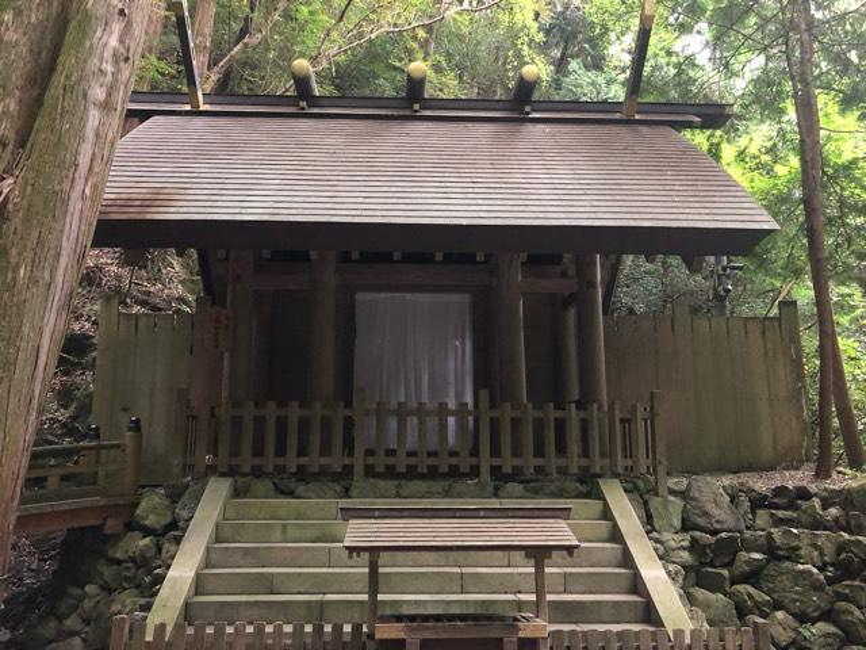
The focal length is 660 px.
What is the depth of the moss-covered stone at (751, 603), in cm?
578.1
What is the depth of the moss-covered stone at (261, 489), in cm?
656.2
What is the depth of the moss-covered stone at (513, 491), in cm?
663.3
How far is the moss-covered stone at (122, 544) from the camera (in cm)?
619.5
